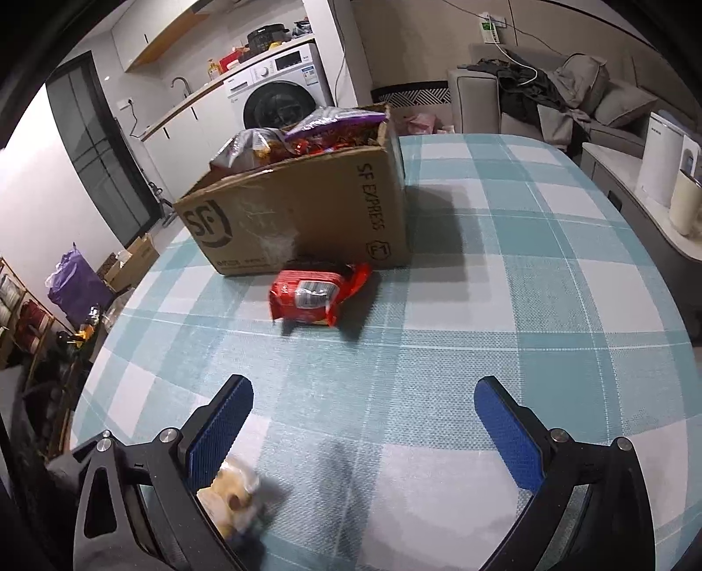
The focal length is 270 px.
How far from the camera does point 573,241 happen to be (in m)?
0.184

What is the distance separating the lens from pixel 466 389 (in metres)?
0.136

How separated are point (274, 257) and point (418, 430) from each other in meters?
0.172

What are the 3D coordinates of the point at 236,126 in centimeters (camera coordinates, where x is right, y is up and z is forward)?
(-86.5, 119.6, 137.6)

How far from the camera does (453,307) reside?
0.172 metres

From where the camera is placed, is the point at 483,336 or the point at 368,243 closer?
the point at 483,336

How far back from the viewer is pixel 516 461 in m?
0.065

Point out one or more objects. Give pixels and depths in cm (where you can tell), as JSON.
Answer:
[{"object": "cream cup", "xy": [684, 206]}, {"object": "white kettle", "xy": [662, 158]}, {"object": "brown SF cardboard box", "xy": [303, 211], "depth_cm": 17.2}, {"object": "sofa", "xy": [479, 104], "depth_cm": 83.2}, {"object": "red snack packet", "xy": [316, 296], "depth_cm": 17.1}, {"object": "washing machine", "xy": [281, 96], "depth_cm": 115.7}]

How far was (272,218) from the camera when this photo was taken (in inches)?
7.14

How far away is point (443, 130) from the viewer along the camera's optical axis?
149.6 cm

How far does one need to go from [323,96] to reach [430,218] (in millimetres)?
1384

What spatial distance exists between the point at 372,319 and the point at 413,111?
6.261 feet

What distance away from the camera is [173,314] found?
0.240 m

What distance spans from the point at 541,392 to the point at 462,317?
0.229 ft

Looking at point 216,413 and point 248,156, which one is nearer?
point 216,413

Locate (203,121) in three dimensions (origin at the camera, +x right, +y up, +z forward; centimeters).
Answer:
(-114.3, 129.9, 133.0)

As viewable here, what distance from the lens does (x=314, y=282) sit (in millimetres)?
177

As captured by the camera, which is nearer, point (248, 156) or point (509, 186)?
point (248, 156)
